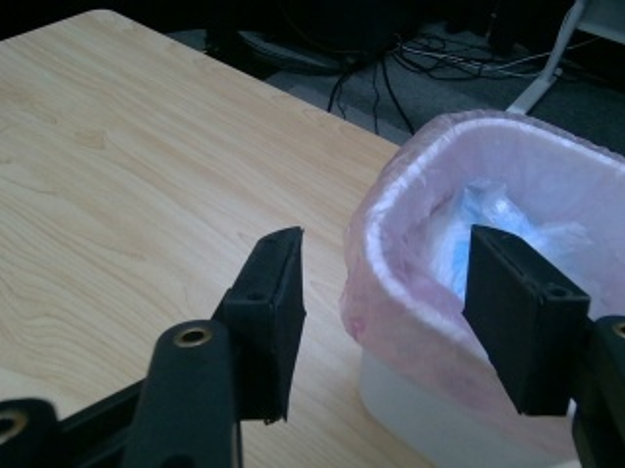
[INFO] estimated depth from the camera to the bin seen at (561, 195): 20 centimeters
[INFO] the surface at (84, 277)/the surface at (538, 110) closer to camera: the surface at (84, 277)
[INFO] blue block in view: false
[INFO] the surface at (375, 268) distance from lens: 15 centimeters
